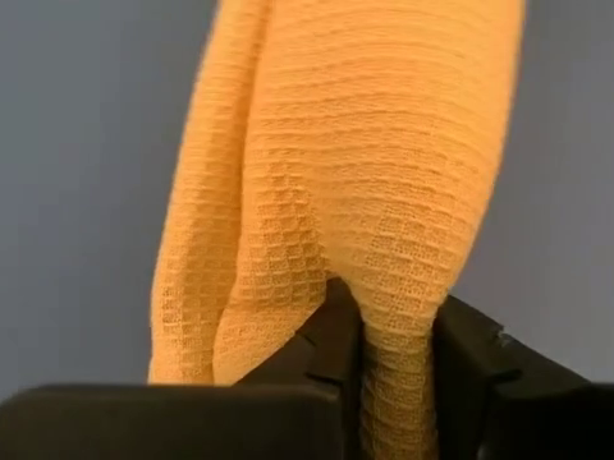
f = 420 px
Input: What's the camera depth reading for the point at <243, 104>? A rough figure will do.
Output: About 0.10 meters
Input: the depth at the point at <393, 237>? A rough figure will do.
Output: About 0.08 meters
Input: Depth difference? the point at <289, 202> vs. the point at <473, 385>. A rough figure will do.
Output: About 0.03 meters
Input: distance camera the point at <351, 240>
A rough figure will do.
Output: About 0.09 meters
Input: How far away does the point at <100, 134> sit from the point where this was shot? A rough figure will do.
Output: About 0.11 meters
Input: What is the distance between the camera and the point at <95, 53>? A rough figure will do.
Output: About 0.11 meters
Input: How far off is the point at <243, 104> from the point at <393, 237>? A rough figure will do.
Output: About 0.05 meters
